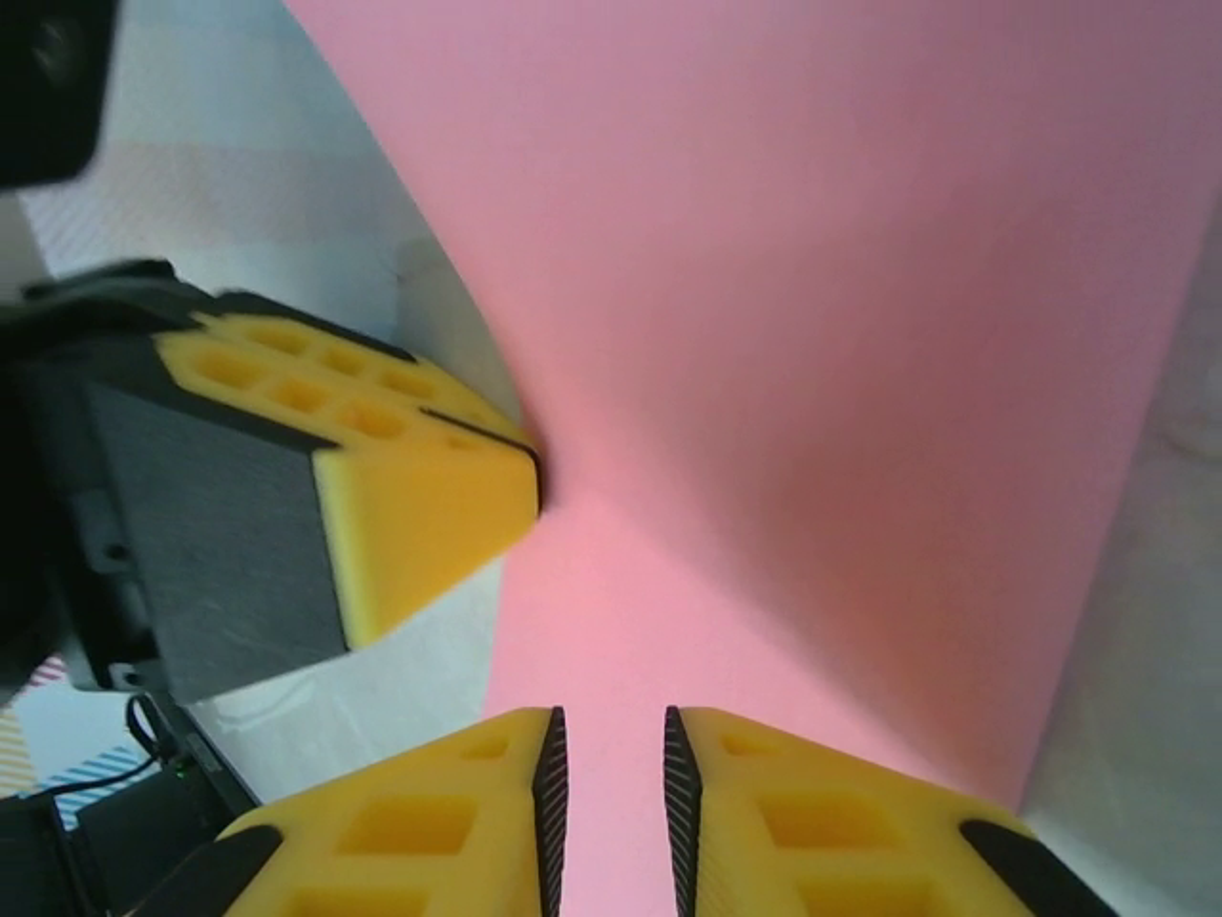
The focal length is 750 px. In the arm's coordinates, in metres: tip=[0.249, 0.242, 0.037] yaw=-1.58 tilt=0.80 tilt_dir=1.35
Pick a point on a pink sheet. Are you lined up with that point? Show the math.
Pink sheet: pixel (825, 272)
Spot straight below the gripper: (753, 652)
Gap right in the picture ≈ 0.007 m
Gap up in the picture ≈ 0.056 m
Picture right, in the arm's axes = (cos(yaw), sin(yaw)) = (cos(-1.58), sin(-1.58)) = (-0.009, -1.000)
Picture up, in the arm's axes = (-sin(yaw), cos(yaw)) = (1.000, -0.009)
Move = gap right * picture right + gap up * picture up = 0.007 * (-0.009, -1.000) + 0.056 * (1.000, -0.009) = (0.056, -0.008) m
New position = tip + move = (0.249, 0.242) + (0.056, -0.008) = (0.305, 0.234) m
Length of the move = sqrt(0.056^2 + (-0.008)^2) = 0.057 m
Lined up (within 0.02 m)? 0.057 >= 0.02, so no
